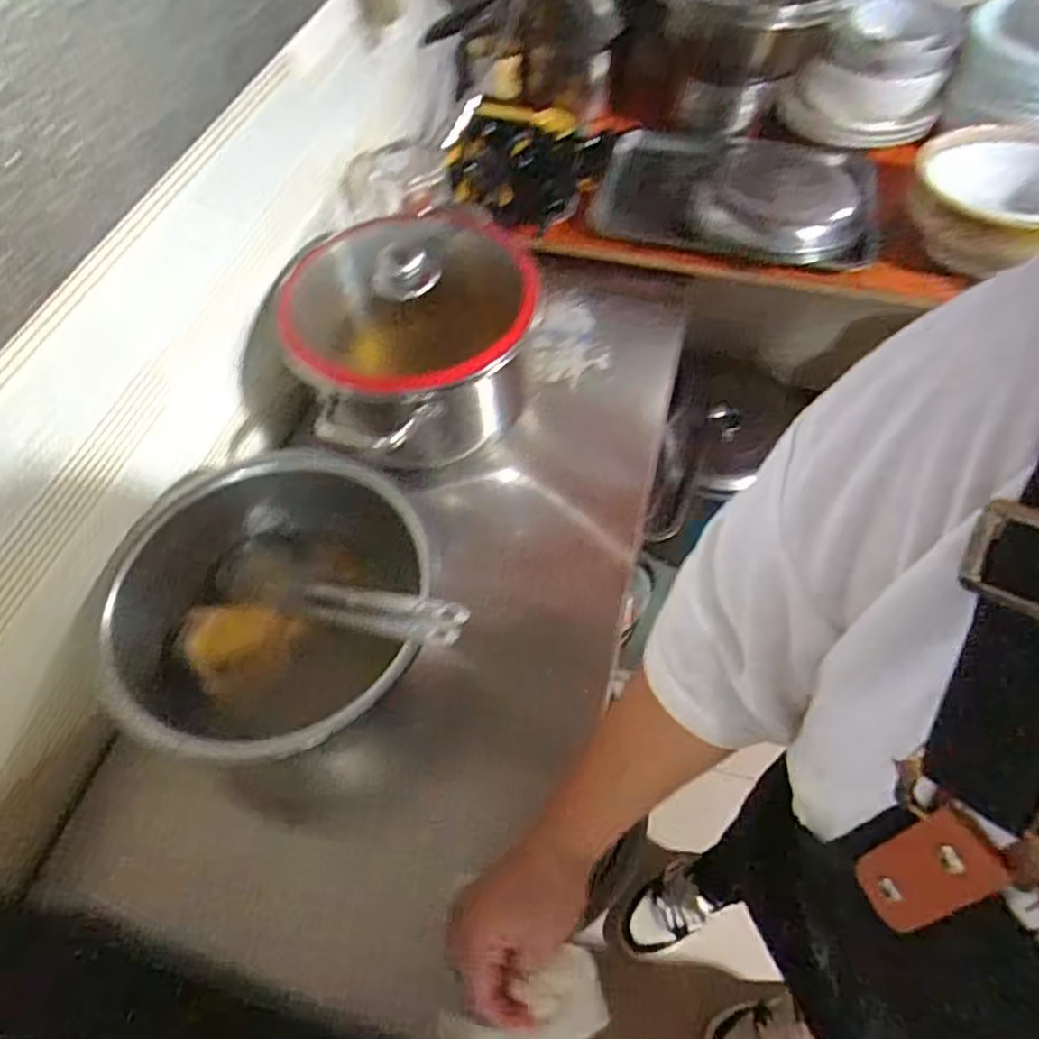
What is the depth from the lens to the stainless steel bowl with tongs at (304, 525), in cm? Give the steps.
Edge pixels: (100, 593), (431, 593)
Actual size across the line of sight ≈ 27.3 cm
Size in pixels = 431 − 100 = 331 px
Focal length ≈ 700 px
Depth = focal length × actual size ÷ size in pixels = 700 × 27.3 ÷ 331 = 57.7 cm
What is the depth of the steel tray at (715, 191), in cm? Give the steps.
Edge pixels: (601, 177), (878, 221)
Actual size across the line of sight ≈ 35.6 cm
Size in pixels = √((878 − 601)² + (221 − 177)²) = 280 px
Depth = focal length × actual size ÷ size in pixels = 700 × 35.6 ÷ 280 = 89.0 cm
